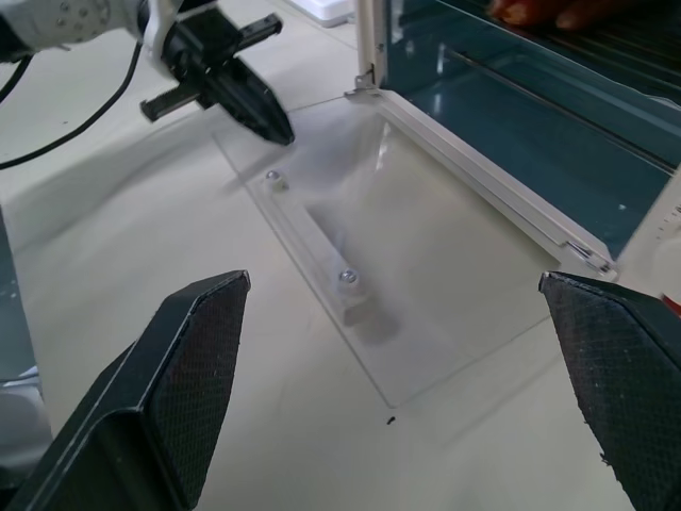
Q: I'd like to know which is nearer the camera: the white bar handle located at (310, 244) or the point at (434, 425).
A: the point at (434, 425)
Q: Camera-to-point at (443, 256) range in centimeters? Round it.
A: roughly 29 centimetres
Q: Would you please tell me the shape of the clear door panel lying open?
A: It is a flat rectangle.
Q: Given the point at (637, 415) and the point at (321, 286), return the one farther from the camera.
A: the point at (321, 286)
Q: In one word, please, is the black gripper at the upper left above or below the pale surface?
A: Above
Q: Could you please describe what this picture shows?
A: Two dark gripper fingers reach over a pale surface towards a small oven-like appliance with its clear door folded down, while another robot arm with a black gripper is at the upper left.
